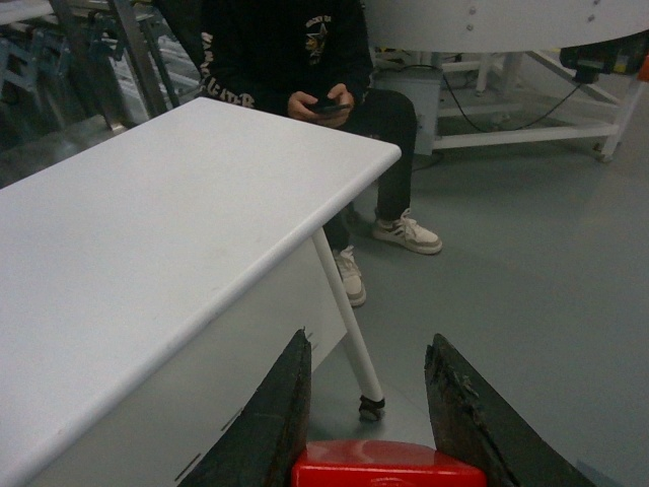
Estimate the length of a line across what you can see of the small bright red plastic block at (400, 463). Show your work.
Actual size ≈ 3.3 cm
Edges: (295, 463), (462, 463)
Size in the image = 462 − 295 = 167 px
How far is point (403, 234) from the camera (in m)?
1.515
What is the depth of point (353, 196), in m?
0.553
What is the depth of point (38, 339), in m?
0.404
